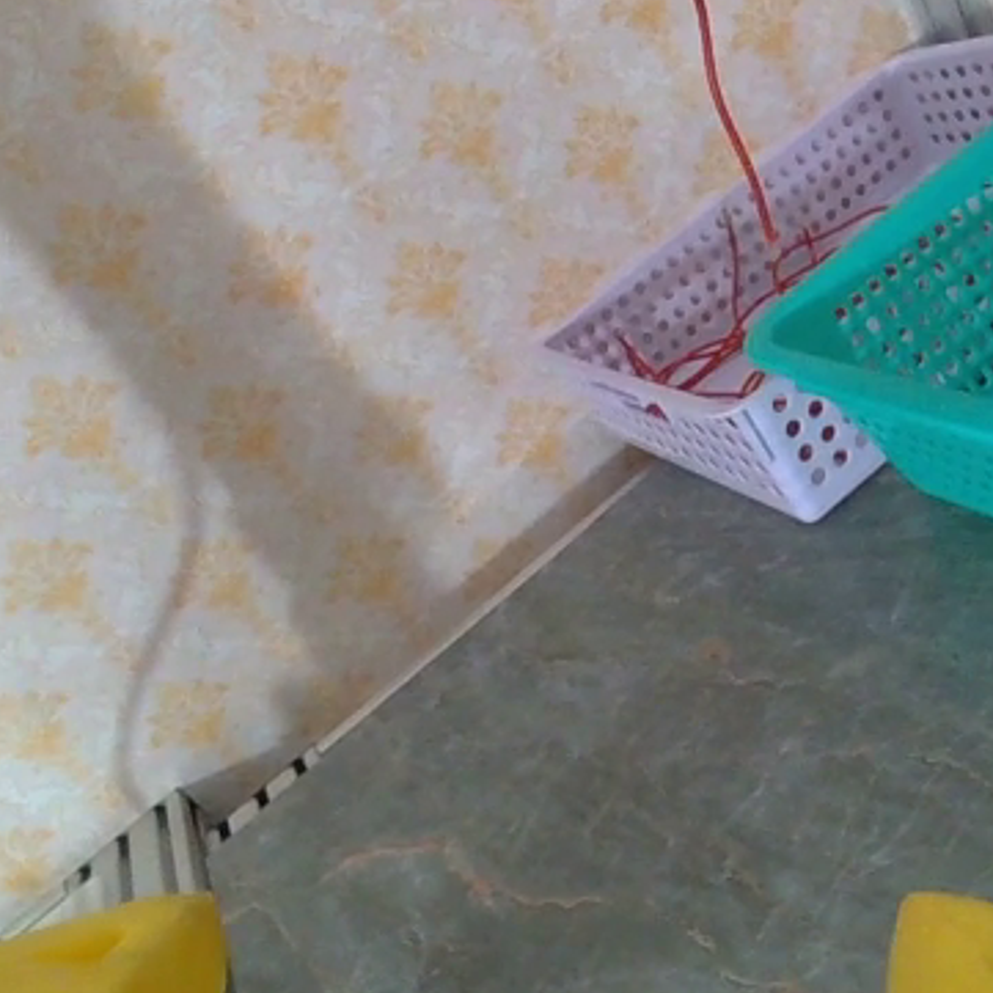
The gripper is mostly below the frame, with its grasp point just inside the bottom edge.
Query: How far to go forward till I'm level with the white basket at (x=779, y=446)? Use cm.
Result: Approx. 40.0 centimetres.
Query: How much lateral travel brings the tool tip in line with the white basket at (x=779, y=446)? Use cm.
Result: I'd say 10.4 centimetres to the right.
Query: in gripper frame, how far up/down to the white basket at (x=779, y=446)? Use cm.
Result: Go 10.7 centimetres down.
